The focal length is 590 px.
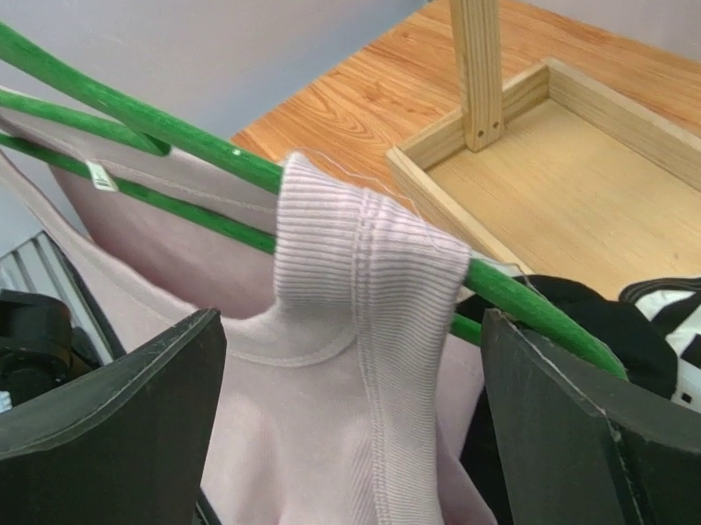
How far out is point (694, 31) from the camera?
2.233 feet

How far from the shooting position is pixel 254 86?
0.88 meters

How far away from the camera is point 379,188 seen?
70.5 centimetres

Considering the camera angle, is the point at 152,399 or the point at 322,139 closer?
the point at 152,399

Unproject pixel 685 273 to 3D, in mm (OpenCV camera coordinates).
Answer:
(304, 10, 531)

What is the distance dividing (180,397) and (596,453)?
72 millimetres

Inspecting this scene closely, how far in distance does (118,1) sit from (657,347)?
695mm

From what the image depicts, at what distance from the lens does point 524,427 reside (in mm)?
110

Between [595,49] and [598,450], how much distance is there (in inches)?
31.48

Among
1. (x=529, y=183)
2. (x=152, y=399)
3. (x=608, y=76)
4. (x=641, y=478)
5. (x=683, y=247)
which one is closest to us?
(x=641, y=478)

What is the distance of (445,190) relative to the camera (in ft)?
2.19

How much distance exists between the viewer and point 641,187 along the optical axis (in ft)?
1.97

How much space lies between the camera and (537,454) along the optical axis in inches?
4.04

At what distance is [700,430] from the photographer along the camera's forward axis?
7.4 centimetres

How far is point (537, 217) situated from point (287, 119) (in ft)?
1.28

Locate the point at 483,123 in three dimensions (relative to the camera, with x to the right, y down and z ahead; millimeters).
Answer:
(151, -158, 669)

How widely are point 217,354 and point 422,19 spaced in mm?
874

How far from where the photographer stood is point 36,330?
1.685 ft

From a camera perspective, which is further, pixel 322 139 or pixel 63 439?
pixel 322 139

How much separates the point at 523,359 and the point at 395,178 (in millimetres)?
578

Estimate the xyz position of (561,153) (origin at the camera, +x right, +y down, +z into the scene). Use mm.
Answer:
(237, -122, 659)

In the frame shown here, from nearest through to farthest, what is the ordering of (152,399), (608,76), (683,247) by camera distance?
(152,399) < (683,247) < (608,76)

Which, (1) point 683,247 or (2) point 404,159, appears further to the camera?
(2) point 404,159
